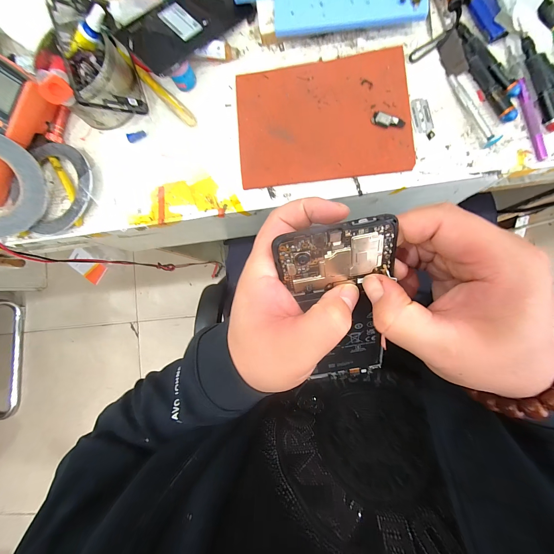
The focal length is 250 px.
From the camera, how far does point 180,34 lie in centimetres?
30.1

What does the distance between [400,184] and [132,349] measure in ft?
4.256

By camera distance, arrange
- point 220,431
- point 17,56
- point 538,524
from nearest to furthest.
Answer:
point 538,524 < point 220,431 < point 17,56

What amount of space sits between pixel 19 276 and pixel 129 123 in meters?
1.215

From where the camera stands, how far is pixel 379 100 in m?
0.298

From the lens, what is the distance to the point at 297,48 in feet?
1.054

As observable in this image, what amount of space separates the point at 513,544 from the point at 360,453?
0.092m

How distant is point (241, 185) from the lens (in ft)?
1.037

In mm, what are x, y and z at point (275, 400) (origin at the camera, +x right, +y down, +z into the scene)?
(-2, 125, 256)

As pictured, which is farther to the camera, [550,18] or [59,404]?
[59,404]

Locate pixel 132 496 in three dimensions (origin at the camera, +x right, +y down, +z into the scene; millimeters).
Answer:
(-103, 157, 181)

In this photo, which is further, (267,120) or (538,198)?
(538,198)

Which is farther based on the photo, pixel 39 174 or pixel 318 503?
pixel 39 174

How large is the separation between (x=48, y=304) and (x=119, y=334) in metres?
0.422

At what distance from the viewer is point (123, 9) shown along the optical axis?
0.316m

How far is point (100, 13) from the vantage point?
0.270 m

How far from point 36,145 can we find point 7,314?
1.508 m

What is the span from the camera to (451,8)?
0.296m

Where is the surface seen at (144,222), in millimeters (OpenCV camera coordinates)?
(-174, -72, 332)

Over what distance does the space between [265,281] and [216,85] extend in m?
0.313

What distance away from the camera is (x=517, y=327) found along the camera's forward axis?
12.2cm

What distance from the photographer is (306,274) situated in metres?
0.162

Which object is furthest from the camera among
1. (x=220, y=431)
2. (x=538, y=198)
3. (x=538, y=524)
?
(x=538, y=198)
